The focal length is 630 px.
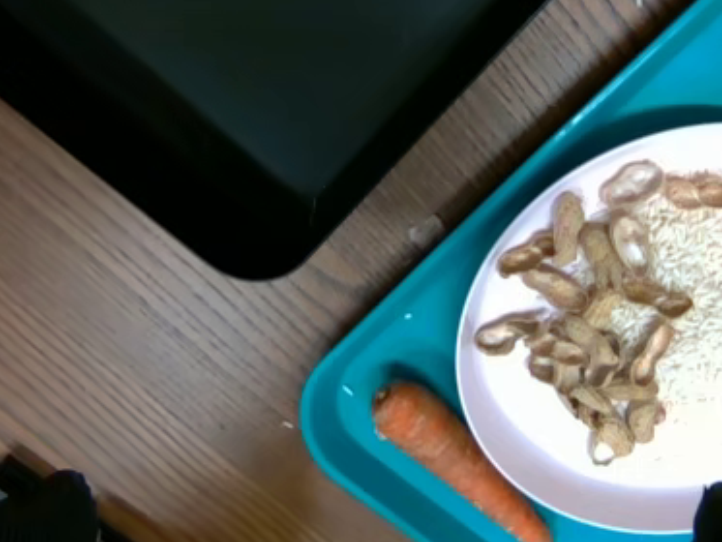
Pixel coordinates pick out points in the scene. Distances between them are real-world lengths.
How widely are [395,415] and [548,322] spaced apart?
2.92 inches

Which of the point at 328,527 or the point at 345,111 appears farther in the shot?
the point at 328,527

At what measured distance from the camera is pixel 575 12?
0.730ft

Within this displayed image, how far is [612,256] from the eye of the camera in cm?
24.0

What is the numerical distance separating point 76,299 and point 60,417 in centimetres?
6.9

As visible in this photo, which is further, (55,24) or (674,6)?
(55,24)

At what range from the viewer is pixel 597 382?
10.10 inches

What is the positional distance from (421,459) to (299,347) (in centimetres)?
7.4

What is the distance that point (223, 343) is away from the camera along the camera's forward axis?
0.956 feet

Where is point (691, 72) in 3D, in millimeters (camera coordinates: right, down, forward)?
(121, -72, 223)

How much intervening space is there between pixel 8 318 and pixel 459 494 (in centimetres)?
22.3

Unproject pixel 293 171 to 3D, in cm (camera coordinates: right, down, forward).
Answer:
(-2.6, -3.9, 25.3)

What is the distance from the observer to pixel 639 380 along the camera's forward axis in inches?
9.97

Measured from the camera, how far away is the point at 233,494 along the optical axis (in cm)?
32.6

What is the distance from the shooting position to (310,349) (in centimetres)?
28.8

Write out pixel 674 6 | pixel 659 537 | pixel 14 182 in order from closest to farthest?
pixel 674 6 → pixel 14 182 → pixel 659 537

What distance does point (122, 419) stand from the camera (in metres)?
0.314

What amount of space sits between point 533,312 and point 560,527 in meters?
0.128

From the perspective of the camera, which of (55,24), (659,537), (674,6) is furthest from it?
(659,537)

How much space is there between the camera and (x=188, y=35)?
0.238 meters

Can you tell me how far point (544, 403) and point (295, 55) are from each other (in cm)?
17.8

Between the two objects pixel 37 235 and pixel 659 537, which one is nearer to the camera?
pixel 37 235

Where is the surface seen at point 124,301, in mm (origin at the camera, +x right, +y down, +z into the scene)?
(-105, 14, 288)
